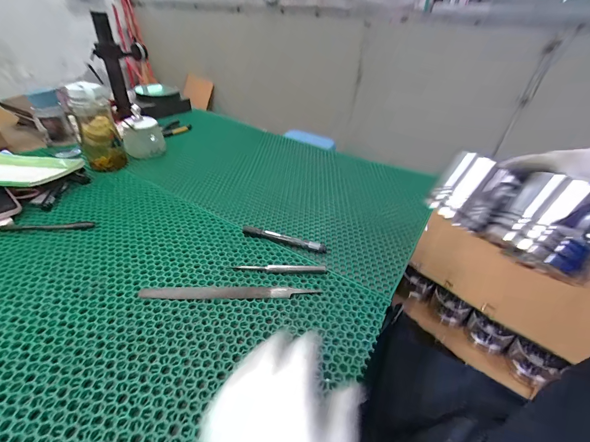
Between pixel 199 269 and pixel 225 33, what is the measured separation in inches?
69.41

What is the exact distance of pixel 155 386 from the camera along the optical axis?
293 mm

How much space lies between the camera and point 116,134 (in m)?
0.656

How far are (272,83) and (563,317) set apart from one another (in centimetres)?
180.3

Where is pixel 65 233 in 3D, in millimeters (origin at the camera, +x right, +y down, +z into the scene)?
(-381, 20, 475)

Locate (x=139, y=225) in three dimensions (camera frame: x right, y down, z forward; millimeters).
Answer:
(-276, 7, 507)

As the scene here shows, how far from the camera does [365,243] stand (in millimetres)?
509

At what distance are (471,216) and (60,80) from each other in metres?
2.830

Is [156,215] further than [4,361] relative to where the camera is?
Yes

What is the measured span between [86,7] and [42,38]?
1.182ft

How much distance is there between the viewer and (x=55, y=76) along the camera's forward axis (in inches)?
81.65

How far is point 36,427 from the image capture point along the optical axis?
25.9cm

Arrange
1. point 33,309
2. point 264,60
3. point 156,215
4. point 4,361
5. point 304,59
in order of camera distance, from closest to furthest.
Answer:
point 4,361, point 33,309, point 156,215, point 304,59, point 264,60

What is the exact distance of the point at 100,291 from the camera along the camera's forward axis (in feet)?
1.266

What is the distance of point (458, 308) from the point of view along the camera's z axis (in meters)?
0.674

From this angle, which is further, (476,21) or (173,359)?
(476,21)

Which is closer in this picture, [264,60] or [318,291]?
[318,291]

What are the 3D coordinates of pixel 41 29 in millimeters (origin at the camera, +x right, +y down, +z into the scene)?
(-1691, -1275, 1909)

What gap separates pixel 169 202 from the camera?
57.2cm

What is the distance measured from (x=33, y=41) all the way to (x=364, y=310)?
2706 mm

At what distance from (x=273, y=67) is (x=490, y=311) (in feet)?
5.404

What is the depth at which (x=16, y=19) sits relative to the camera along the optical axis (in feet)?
5.883

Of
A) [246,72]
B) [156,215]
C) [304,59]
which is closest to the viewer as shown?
[156,215]
